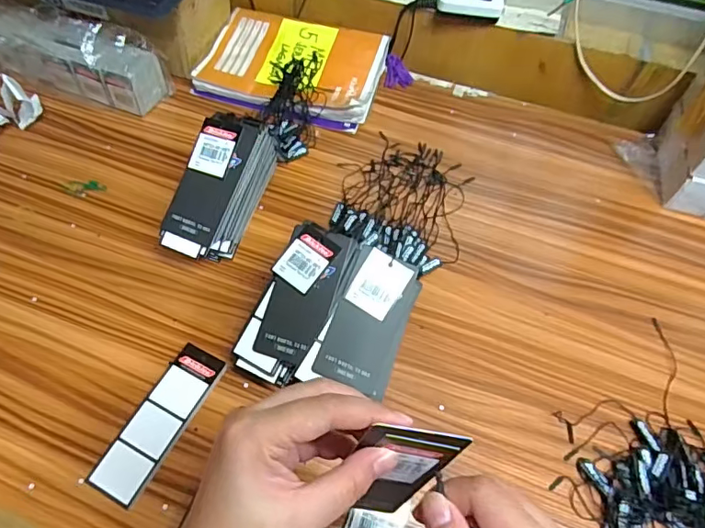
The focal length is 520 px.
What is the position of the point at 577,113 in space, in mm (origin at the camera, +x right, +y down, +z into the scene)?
(269, -183, 639)

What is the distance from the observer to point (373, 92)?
0.60m

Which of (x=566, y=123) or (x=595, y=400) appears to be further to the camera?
(x=566, y=123)

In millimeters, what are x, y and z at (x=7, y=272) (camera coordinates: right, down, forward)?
(-310, 7, 443)

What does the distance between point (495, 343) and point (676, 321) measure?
166mm

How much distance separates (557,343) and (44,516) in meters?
0.42

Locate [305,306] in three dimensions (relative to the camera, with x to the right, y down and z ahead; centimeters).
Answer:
(-3.8, 3.3, 40.6)

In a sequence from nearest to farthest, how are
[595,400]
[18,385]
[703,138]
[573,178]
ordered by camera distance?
[18,385] → [595,400] → [703,138] → [573,178]

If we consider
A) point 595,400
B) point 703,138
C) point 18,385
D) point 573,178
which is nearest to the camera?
point 18,385

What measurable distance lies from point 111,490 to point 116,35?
43.4cm

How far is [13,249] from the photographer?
45.4 cm

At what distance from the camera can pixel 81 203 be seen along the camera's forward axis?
0.49 meters

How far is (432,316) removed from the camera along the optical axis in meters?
0.46

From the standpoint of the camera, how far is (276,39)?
0.63 meters

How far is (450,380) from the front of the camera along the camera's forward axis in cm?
42.9

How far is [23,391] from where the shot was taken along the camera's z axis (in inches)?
15.32

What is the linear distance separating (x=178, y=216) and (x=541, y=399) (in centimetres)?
33.6

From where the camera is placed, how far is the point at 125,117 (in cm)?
56.2

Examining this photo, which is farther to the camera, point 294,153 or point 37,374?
point 294,153

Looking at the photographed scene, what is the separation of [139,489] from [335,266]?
0.21m

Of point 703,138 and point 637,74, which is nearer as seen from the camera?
point 703,138

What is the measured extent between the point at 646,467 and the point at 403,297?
21.1cm

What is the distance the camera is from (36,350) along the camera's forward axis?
40.8cm
